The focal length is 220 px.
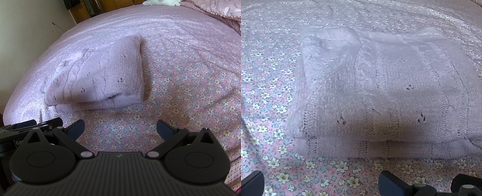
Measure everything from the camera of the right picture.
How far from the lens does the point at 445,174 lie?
0.678ft

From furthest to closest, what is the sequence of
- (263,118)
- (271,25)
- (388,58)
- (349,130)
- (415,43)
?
(271,25) > (415,43) > (388,58) > (263,118) > (349,130)

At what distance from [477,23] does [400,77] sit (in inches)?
22.27

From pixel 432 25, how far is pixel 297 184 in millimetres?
480

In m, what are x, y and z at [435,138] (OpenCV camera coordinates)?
(0.072, 0.037, 0.201)

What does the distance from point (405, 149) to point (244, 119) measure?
0.175 metres

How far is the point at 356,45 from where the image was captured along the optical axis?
272mm

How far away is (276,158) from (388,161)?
10.9cm

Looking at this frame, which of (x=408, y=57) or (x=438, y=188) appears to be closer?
(x=438, y=188)

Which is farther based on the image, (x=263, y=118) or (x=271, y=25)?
(x=271, y=25)

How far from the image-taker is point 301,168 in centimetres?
19.3

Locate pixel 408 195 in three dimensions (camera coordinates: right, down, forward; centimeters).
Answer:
(2.4, 4.6, 9.9)

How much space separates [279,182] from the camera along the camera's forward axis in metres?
0.179

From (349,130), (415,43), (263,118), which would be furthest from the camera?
(415,43)

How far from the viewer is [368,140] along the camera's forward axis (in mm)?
194

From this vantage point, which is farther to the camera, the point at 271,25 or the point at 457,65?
the point at 271,25

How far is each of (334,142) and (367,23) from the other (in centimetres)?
33.5

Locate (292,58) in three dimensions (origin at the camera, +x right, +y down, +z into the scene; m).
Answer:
(-0.102, -0.061, 0.319)

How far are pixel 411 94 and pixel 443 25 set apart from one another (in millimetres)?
411

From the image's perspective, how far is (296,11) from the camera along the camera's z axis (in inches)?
18.83

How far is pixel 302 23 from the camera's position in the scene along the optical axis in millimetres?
426

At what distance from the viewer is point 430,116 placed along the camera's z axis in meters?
0.197

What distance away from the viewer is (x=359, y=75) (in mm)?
220
